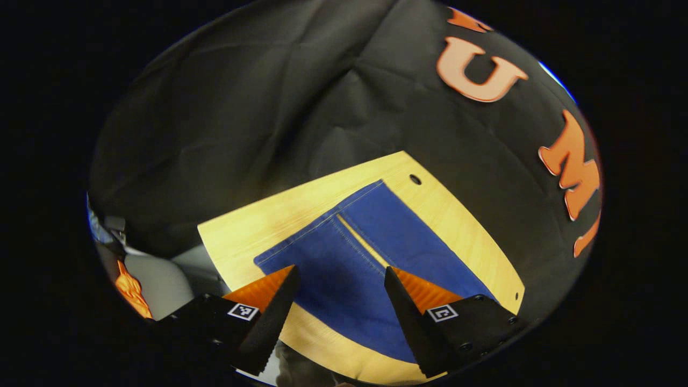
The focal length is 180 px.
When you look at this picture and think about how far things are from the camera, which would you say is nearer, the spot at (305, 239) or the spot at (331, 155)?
spot at (305, 239)
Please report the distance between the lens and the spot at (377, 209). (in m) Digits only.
0.40
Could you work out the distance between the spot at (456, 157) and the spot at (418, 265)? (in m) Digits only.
0.52
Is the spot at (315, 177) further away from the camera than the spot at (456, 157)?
Yes
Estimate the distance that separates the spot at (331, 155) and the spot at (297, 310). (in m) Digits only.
0.82
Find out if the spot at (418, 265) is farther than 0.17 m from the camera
Yes
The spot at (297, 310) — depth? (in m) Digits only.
0.20
